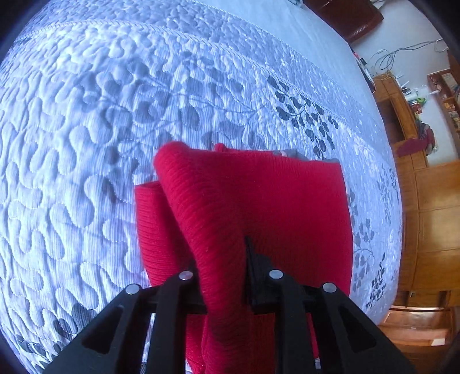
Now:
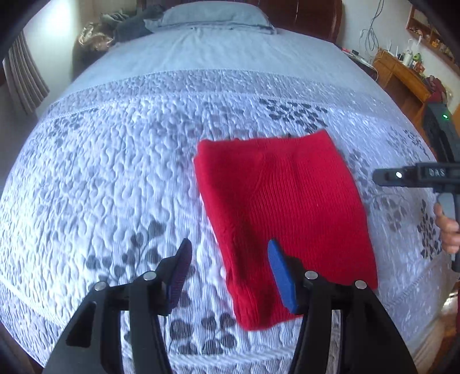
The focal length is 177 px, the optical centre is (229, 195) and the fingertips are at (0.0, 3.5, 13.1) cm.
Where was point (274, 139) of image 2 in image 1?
[279, 157]
